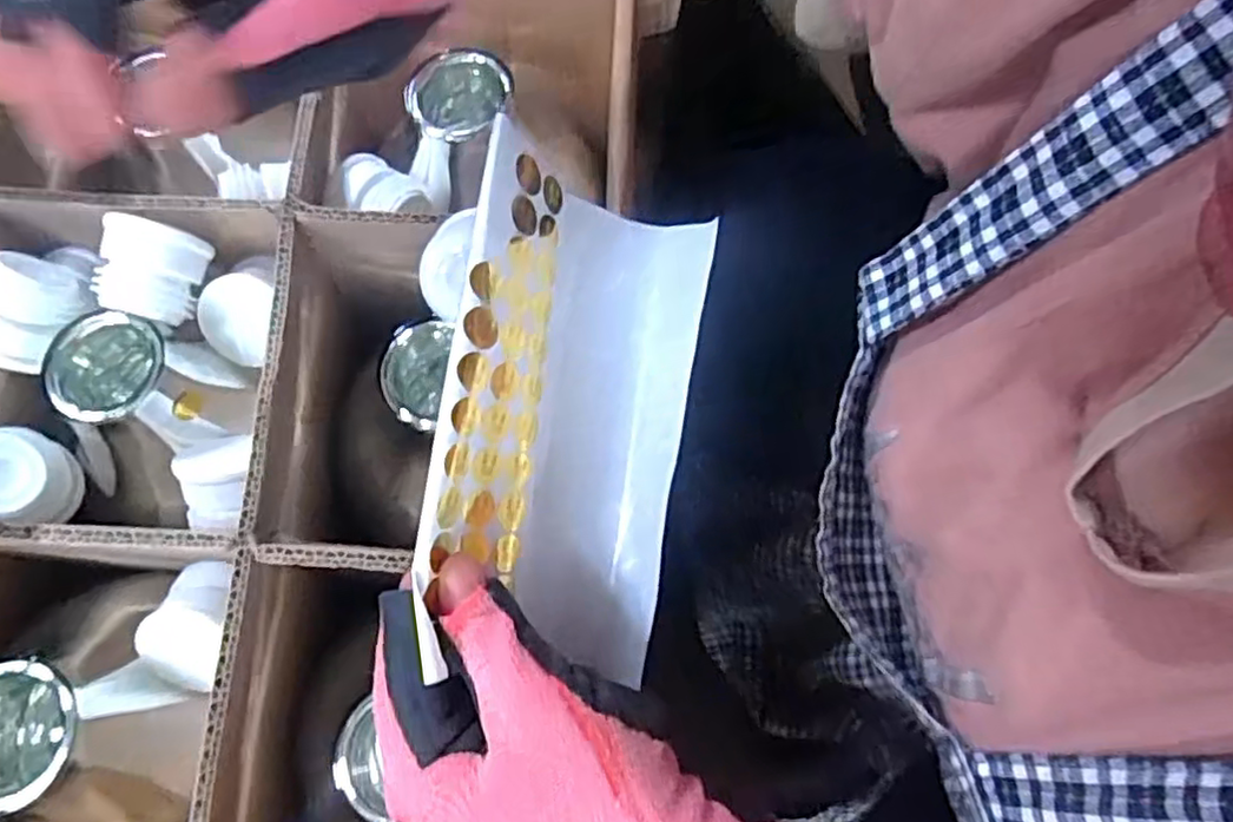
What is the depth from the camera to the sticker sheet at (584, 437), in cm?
24.6
